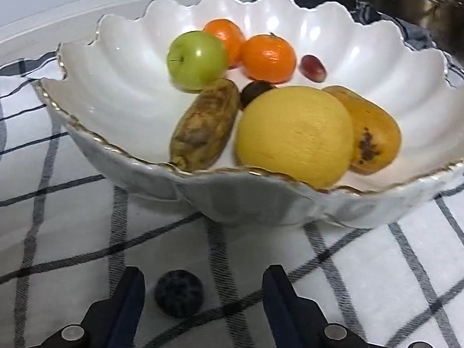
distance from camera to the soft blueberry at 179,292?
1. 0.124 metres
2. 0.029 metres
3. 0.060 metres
1
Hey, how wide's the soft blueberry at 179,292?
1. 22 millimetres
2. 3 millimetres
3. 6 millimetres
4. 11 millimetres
1
